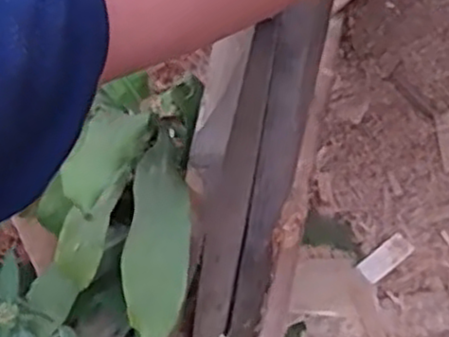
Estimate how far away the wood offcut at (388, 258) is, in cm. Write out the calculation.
Endpoints: (364, 276), (407, 239)
True span: about 9.7 cm
Apparent span = sqrt((407 - 364)^2 + (276 - 239)^2) = 57 px
Focal length: about 740 px
Depth = focal length * true span / apparent span = 740 * 9.7 / 57 = 125.9 cm
